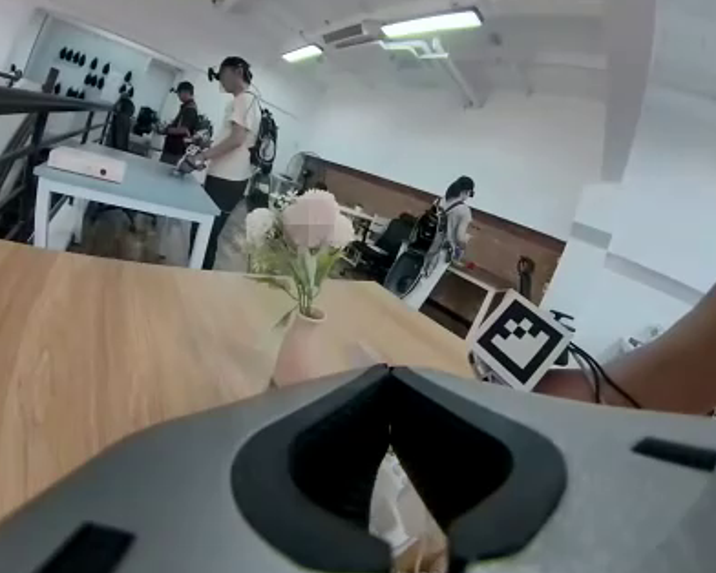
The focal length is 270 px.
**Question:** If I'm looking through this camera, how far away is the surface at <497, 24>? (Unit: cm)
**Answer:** The surface at <497, 24> appears at a camera distance of 176.5cm.

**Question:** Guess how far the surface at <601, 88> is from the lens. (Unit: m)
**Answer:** The z-distance from the camera to the surface at <601, 88> is 1.795m.

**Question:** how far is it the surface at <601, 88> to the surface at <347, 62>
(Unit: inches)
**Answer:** Between the surface at <601, 88> and the surface at <347, 62>, the distance is 154.7in.

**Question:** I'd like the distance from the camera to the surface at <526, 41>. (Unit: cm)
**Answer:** The depth of the surface at <526, 41> is 179.6cm.

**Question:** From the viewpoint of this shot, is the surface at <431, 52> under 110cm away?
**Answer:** No.

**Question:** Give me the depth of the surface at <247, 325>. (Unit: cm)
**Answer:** The surface at <247, 325> is at a depth of 53.7cm.

